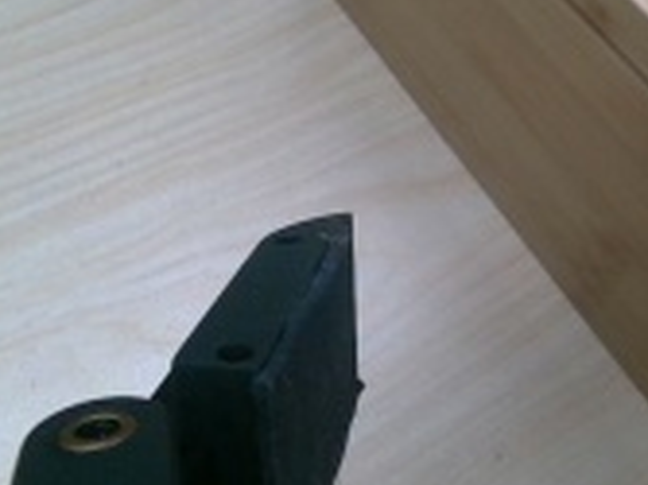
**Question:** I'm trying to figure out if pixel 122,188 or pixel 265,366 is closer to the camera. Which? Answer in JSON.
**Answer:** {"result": "pixel 265,366"}

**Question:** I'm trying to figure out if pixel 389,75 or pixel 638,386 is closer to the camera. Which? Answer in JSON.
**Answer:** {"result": "pixel 638,386"}

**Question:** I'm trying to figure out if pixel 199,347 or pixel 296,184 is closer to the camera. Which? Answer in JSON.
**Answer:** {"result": "pixel 199,347"}

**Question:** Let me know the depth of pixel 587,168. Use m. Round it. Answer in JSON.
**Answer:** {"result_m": 0.16}

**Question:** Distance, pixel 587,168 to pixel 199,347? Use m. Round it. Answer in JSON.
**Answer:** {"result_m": 0.10}

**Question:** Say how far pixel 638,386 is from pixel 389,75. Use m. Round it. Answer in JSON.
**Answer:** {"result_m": 0.11}

